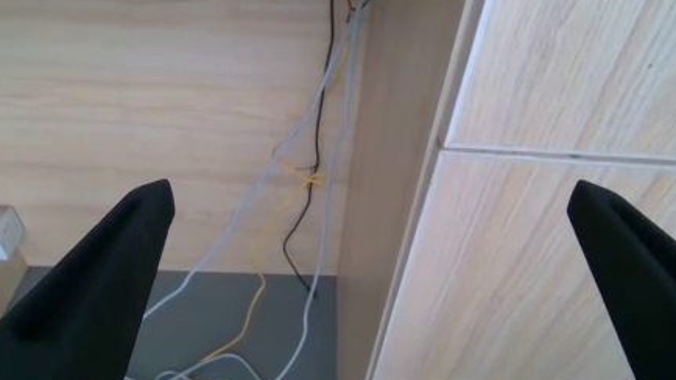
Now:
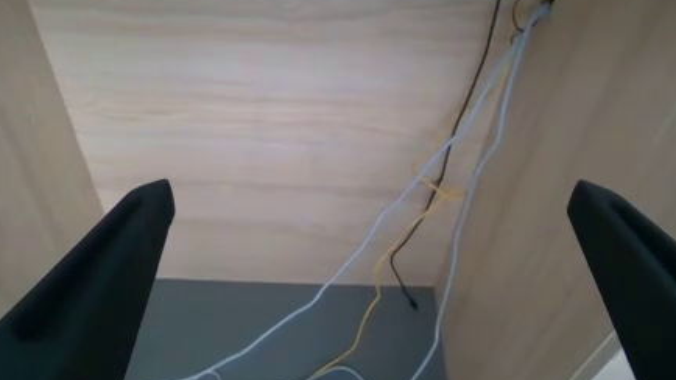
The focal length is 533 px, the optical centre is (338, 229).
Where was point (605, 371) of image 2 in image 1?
[385, 353]
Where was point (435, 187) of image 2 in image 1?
[308, 173]
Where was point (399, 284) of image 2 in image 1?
[294, 272]
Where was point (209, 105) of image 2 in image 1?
[71, 88]
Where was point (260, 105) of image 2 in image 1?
[122, 88]
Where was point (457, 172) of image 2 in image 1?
[332, 158]
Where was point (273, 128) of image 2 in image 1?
[139, 112]
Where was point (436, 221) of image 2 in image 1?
[323, 209]
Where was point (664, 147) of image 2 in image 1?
[407, 119]
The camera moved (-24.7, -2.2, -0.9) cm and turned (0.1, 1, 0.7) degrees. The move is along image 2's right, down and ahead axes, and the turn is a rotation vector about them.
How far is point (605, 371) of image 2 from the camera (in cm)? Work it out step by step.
Match in image 1: (385, 353)
Lens distortion: small
Corrected for the turn = (385, 353) rotated by (-0.1, -1, -0.7) degrees = (377, 353)
Parallax in x = 377 - 605 = -228 px
Pixels from centre = 377 - 338 = 39 px
Depth = (focal length · move right - pixels from centre · move ahead) / parallax = (533 · (-24.7) - 39 · (-0.9)) / (-228) = (-13165.1 - (-35.1)) / (-228) = -13130 / (-228) = 57.6 cm
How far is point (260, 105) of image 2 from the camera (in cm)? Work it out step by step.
Match in image 1: (122, 88)
Lens distortion: small
Corrected for the turn = (122, 88) rotated by (-0.1, -1, -0.7) degrees = (109, 91)
Parallax in x = 109 - 260 = -151 px
Pixels from centre = 109 - 338 = -229 px
Depth = (focal length · move right - pixels from centre · move ahead) / parallax = (533 · (-24.7) - (-229) · (-0.9)) / (-151) = (-13165.1 - 206.1) / (-151) = -13371.2 / (-151) = 88.6 cm
